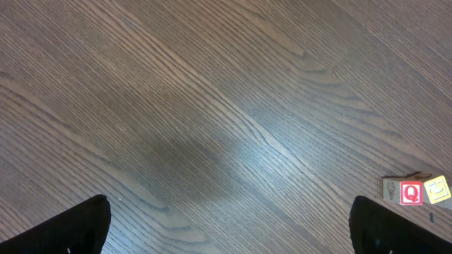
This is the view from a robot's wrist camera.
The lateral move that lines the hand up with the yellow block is 0.270 m right.
